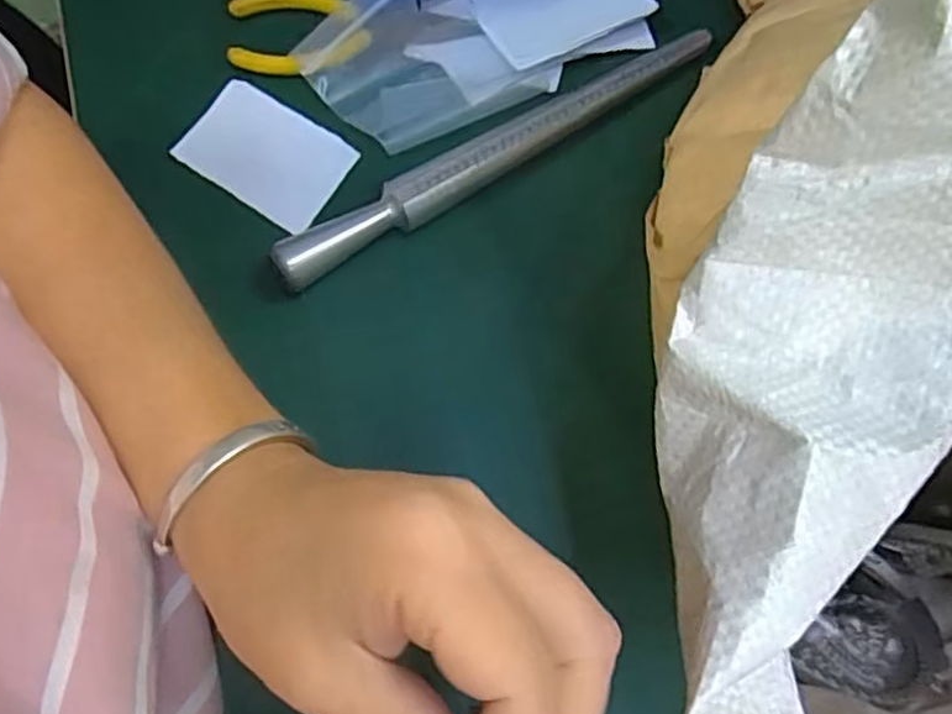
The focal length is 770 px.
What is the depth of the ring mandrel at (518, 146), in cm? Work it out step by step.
Edge pixels: (277, 273), (712, 40)
Physical size ≈ 22.8 cm
Size in pixels = sqrt((712 - 277)^2 + (273 - 40)^2) = 493 px
Depth = focal length * physical size / size in pixels = 770 * 22.8 / 493 = 35.6 cm
